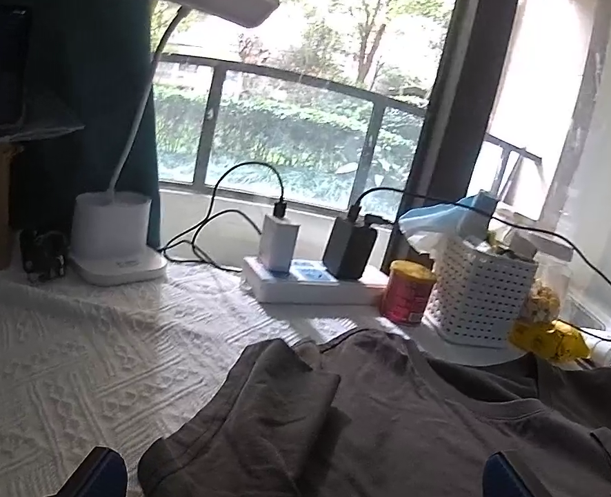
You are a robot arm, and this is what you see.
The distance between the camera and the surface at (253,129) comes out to 6 feet.
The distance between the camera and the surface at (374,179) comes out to 7 feet.
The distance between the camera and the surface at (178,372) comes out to 1 foot.
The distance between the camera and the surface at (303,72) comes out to 6 feet.
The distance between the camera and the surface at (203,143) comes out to 6 feet.
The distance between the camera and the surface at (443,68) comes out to 2 feet.
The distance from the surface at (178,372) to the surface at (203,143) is 6 feet.
